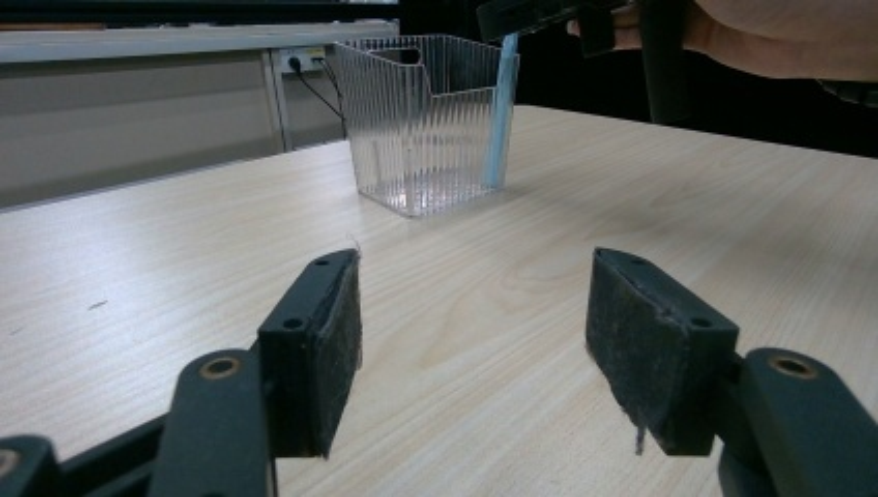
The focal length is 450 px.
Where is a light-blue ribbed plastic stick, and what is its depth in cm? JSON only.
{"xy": [504, 92], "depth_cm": 32.4}
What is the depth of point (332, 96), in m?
1.65
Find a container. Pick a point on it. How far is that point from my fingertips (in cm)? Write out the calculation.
Where the fingertips would meet: pixel (477, 278), depth ≈ 11.4 cm
Container: pixel (425, 108), depth ≈ 28.9 cm
Forward = object depth - fingertip depth = 28.9 - 11.4 = 17.5 cm
Right of the fingertips ≈ -1.8 cm
Down from the fingertips ≈ -9.8 cm
Straight-line distance = √(forward² + right² + down²) = √(17.5² + (-1.8)² + (-9.8)²) = 20.1 cm
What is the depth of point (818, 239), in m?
0.29
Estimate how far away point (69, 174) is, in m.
1.25
